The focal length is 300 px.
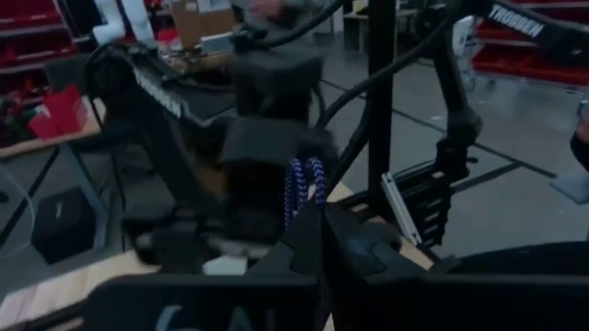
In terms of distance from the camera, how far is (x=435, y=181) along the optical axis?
2.366ft

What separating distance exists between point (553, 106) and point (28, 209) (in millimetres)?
4994

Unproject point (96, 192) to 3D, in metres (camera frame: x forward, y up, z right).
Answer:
(2.053, -0.169, -1.392)

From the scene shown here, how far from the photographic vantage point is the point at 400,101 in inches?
145.46

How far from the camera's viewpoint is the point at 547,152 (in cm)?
238.6

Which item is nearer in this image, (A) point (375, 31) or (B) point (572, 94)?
(A) point (375, 31)

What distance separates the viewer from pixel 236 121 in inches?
7.23

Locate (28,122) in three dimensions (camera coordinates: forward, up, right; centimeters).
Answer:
(151.4, 23.4, -137.4)

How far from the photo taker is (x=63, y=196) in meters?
2.122

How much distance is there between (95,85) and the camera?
40.2 centimetres

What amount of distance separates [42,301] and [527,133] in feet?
11.098

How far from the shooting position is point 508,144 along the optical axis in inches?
100.57

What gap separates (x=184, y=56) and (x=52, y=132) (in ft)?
2.893

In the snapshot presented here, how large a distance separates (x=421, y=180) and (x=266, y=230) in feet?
2.093

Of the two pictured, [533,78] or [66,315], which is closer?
[66,315]

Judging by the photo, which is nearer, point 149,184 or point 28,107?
point 28,107

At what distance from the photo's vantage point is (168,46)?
2.209 m

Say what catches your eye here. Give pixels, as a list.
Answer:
- dark purple cable [302, 185]
